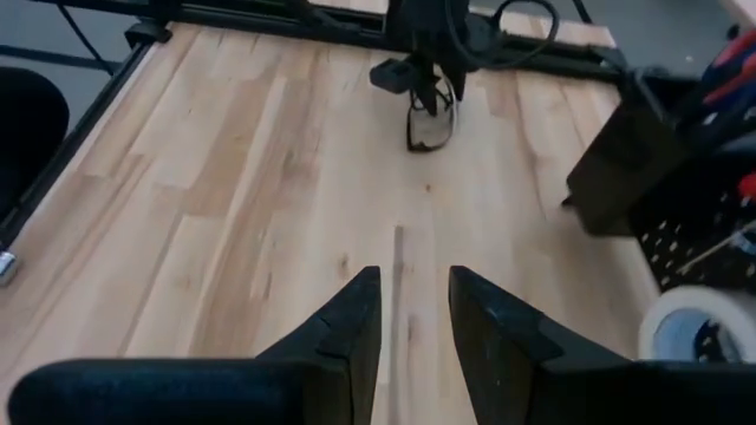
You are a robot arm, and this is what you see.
Input: With 31 centimeters more along my pointing direction, would I still be short of the white tape roll at [689, 306]? Yes or no?
Output: No.
Input: to reach the white tape roll at [689, 306] do the jaws go right? Yes or no?
Output: Yes.
